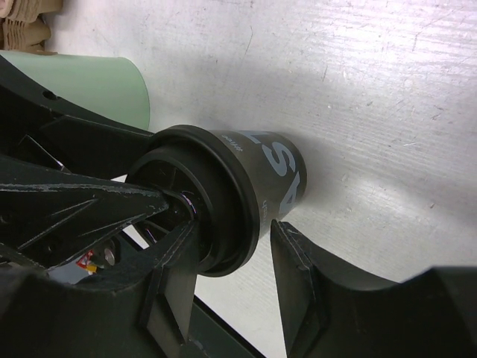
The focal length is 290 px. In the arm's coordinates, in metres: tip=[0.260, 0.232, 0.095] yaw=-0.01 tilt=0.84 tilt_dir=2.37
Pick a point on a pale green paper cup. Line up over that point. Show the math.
Pale green paper cup: at (106, 86)
Where the gripper would land: (231, 215)
Error right in the picture ≈ -0.208 m
Error up in the picture ≈ 0.058 m
Picture right, in the arm's axes = (cos(yaw), sin(yaw)) = (cos(-0.01), sin(-0.01)) = (1.000, -0.010)
Picture up, in the arm's axes = (-sin(yaw), cos(yaw)) = (0.010, 1.000)
Move = error right × picture right + error up × picture up = -0.208 × (1.000, -0.010) + 0.058 × (0.010, 1.000) = (-0.207, 0.060) m
Goal = tip + move = (0.260, 0.232) + (-0.207, 0.060) = (0.053, 0.292) m
Distance to move = √((-0.207)² + 0.060²) = 0.216 m
Already lined up (within 0.02 m)? 0.216 ≥ 0.02, so no
